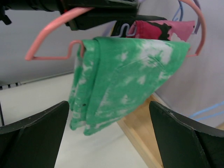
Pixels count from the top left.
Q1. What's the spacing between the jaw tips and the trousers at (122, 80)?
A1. 135 millimetres

